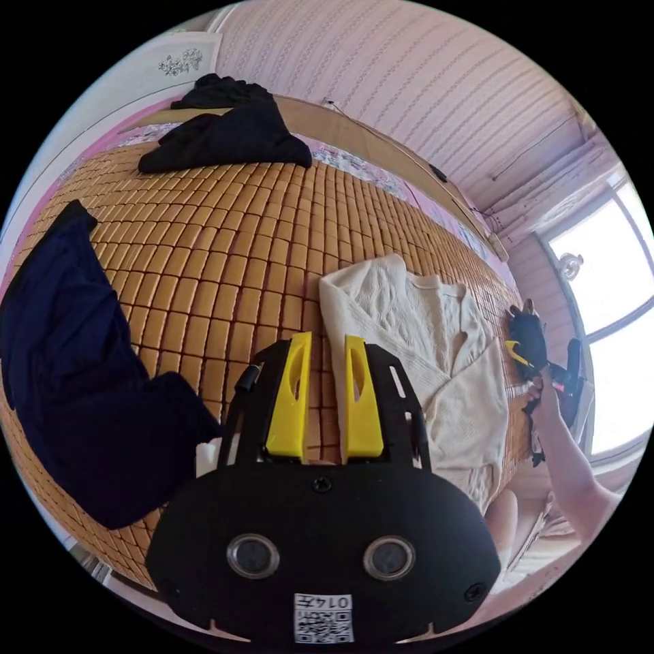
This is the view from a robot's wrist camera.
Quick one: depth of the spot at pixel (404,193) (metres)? 0.468 metres
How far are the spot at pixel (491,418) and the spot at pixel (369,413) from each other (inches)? 17.8 inches
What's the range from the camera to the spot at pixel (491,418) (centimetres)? 31.3 centimetres
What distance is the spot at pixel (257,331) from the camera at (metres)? 0.181 metres
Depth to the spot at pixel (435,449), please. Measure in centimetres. 22.2 centimetres
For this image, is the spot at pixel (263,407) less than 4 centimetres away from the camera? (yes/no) no
